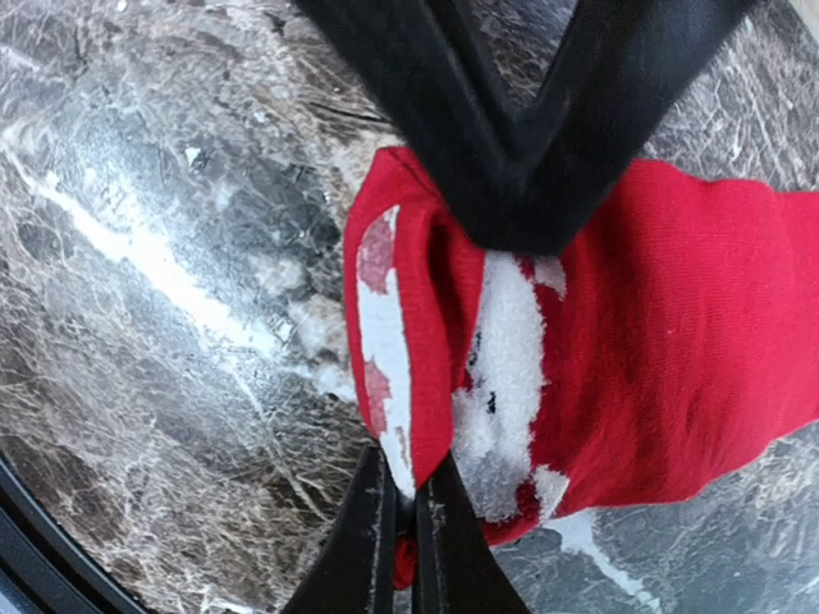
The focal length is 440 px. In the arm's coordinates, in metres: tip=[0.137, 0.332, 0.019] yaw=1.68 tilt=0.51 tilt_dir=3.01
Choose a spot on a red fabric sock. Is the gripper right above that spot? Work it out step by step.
Red fabric sock: at (621, 371)
Where the gripper would land: (395, 440)
Error right in the image ≈ 0.046 m
Error up in the image ≈ 0.016 m
Image right, in the arm's axes = (cos(yaw), sin(yaw)) = (cos(1.68), sin(1.68)) = (-0.109, 0.994)
Image up, in the arm's axes = (-sin(yaw), cos(yaw)) = (-0.994, -0.109)
Move = error right × image right + error up × image up = 0.046 × (-0.109, 0.994) + 0.016 × (-0.994, -0.109) = (-0.021, 0.044) m
Goal = tip + move = (0.137, 0.332) + (-0.021, 0.044) = (0.116, 0.376) m
Length of the move = √((-0.021)² + 0.044²) = 0.049 m
Lined up (within 0.02 m)? 0.049 ≥ 0.02, so no
